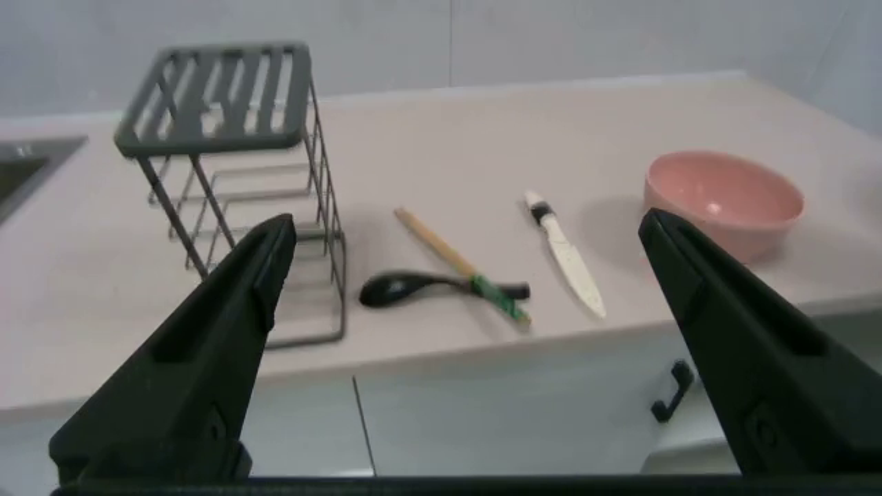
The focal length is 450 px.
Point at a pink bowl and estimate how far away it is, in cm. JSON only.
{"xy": [736, 199], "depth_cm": 50.7}
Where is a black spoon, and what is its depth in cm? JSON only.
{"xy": [393, 284], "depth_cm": 42.9}
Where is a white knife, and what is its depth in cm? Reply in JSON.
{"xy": [568, 256], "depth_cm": 47.5}
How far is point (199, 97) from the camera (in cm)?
29.1
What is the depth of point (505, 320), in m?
0.42
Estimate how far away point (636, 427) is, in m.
0.58
